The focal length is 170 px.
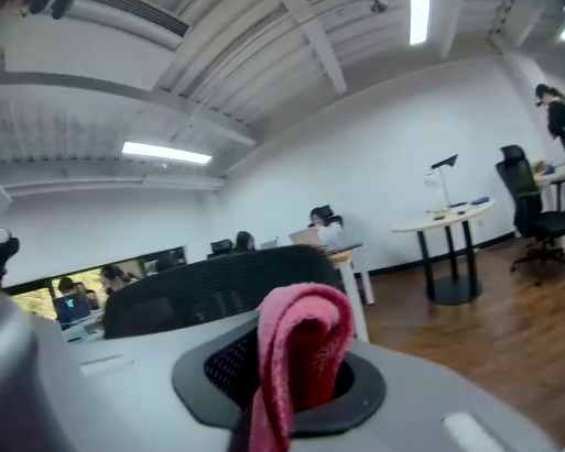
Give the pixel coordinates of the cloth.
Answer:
(307, 323)

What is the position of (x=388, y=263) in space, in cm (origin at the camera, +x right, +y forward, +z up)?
(144.1, 201.0, -50.5)

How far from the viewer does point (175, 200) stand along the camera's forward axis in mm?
3102

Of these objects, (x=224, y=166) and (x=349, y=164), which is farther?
(x=224, y=166)

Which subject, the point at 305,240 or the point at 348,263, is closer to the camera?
the point at 348,263

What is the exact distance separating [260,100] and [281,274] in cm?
275.0

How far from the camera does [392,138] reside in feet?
5.804

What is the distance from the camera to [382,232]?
201.0 centimetres

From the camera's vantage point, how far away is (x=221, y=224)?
3574mm

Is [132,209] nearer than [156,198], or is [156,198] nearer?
[132,209]

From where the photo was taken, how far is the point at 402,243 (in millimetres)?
1889

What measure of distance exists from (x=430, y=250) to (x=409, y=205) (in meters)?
0.643

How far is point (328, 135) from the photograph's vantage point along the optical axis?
7.171 feet

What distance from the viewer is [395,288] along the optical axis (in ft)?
5.181

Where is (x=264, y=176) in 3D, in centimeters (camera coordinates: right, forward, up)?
(-30.7, 283.5, 86.5)

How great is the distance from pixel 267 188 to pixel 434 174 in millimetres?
2351

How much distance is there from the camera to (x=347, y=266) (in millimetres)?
938

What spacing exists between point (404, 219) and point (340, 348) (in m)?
2.345
